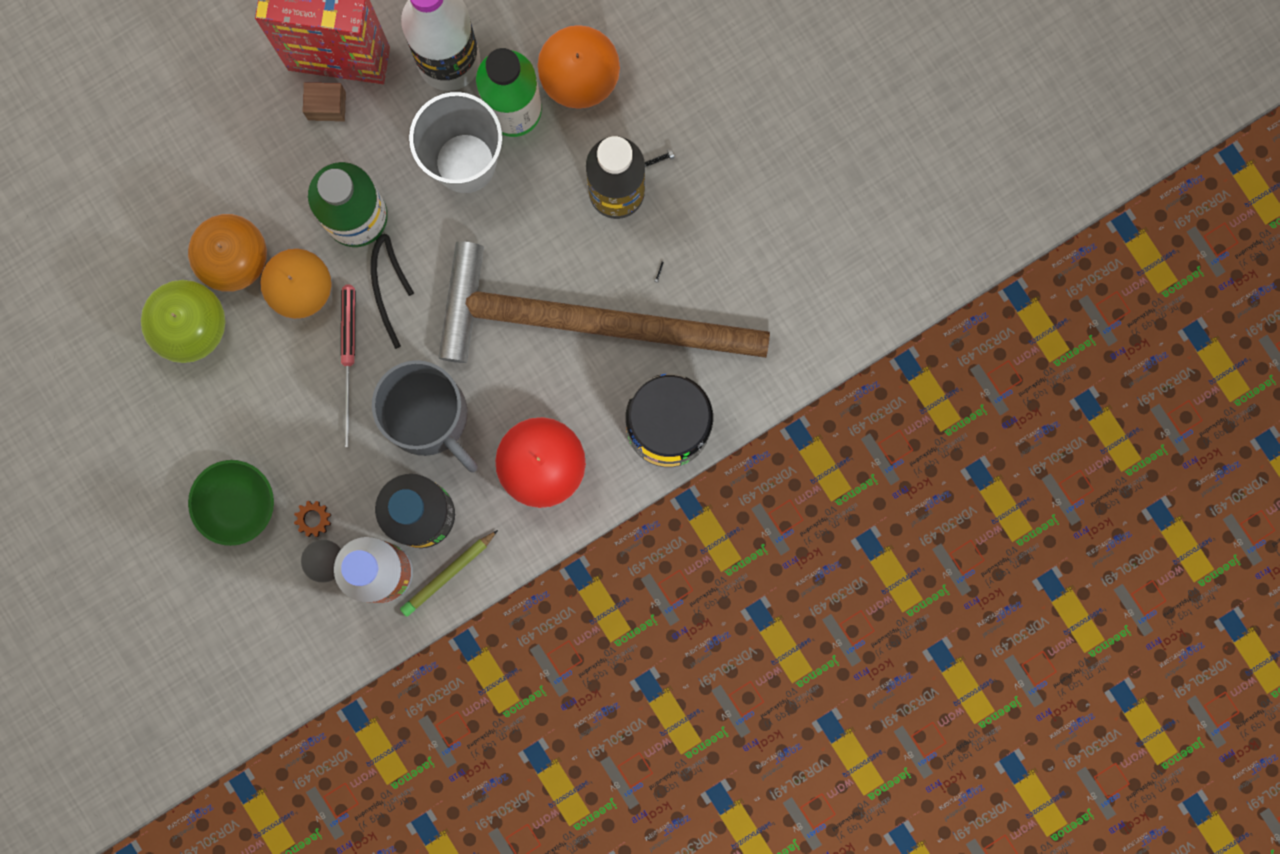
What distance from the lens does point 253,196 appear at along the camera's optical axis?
81.33 inches

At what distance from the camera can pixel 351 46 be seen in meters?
1.945

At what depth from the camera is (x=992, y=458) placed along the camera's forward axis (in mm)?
2661

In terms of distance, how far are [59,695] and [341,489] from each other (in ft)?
1.051

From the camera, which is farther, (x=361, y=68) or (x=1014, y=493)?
(x=1014, y=493)

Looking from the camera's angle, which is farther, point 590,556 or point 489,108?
point 590,556

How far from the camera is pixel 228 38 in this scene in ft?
6.822

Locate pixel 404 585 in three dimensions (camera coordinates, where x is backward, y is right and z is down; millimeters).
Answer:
(-1990, -214, 144)

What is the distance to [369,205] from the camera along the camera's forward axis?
6.433 feet

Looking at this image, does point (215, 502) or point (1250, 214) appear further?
point (1250, 214)

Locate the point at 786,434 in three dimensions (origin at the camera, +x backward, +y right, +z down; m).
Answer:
(-2.663, 0.178, 0.009)

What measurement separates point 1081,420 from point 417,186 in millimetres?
981

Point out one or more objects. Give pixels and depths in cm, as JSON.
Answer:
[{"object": "block", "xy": [324, 101], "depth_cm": 203.8}, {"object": "cup", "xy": [457, 141], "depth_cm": 206.6}]

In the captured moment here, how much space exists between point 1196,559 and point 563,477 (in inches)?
39.74

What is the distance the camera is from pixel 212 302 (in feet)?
6.575

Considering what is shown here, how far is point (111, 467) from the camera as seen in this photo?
80.44 inches

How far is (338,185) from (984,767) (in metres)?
1.157

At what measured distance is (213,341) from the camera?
2.007 meters
